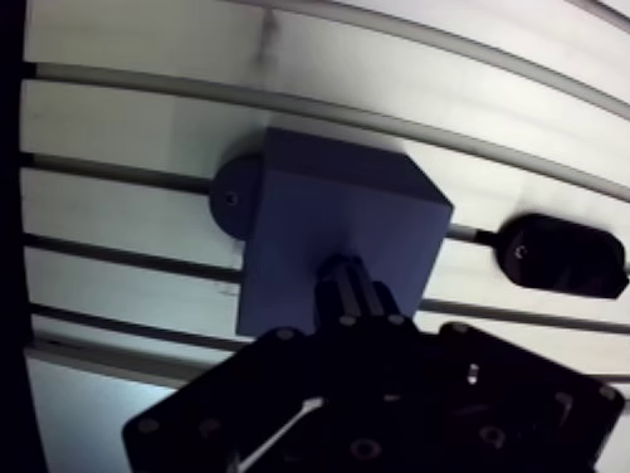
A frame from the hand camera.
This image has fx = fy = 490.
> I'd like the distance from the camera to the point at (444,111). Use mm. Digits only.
237
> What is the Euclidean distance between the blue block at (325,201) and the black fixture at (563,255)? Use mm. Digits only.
174
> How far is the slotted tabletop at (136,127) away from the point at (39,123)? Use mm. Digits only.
55
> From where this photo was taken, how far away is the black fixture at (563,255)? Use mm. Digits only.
265
